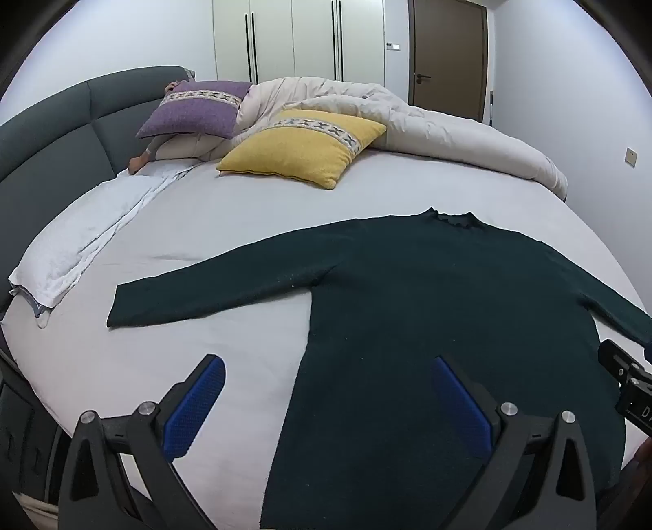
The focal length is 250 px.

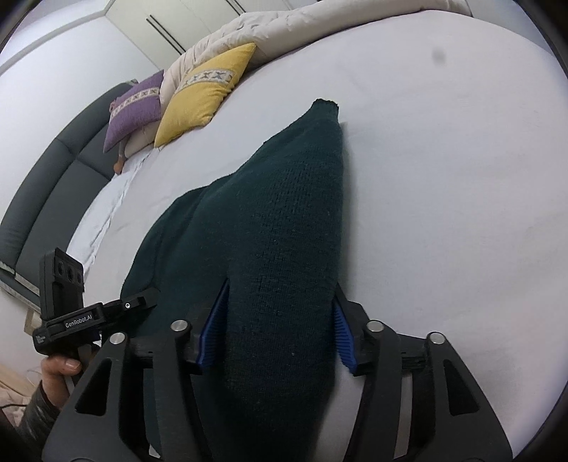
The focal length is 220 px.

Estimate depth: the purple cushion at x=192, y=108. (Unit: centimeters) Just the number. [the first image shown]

69.3

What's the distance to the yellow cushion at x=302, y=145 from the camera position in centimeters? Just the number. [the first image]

60.4

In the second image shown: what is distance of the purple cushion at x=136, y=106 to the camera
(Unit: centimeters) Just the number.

79.1

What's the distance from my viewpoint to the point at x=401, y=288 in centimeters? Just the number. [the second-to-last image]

31.4

